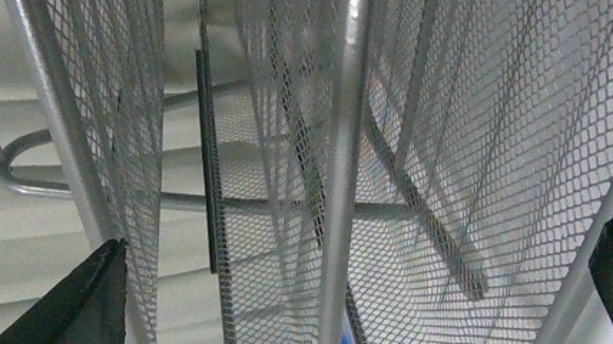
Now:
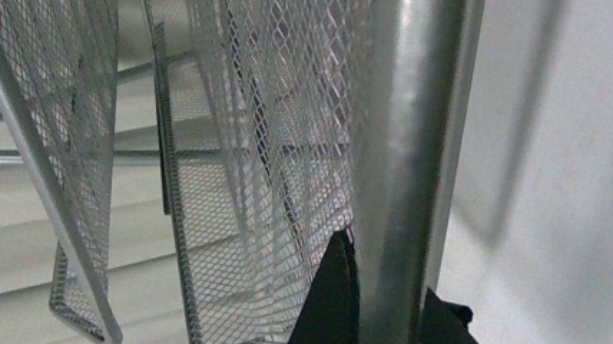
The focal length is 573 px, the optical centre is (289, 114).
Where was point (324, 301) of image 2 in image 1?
on the gripper
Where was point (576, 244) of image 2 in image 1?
out of view
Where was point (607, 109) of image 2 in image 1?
out of view
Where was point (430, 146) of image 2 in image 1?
on the gripper
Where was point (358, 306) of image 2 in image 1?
on the gripper
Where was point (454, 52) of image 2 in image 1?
on the gripper
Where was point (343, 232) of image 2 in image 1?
on the gripper
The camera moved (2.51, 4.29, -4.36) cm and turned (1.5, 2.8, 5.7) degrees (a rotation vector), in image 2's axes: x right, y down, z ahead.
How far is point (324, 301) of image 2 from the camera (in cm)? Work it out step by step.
In image 1: it moves with the camera, so can't triangulate
Depth ~ 7.6 cm
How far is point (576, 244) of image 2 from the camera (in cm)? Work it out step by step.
In image 1: out of view, so can't triangulate
Depth ~ 15.6 cm
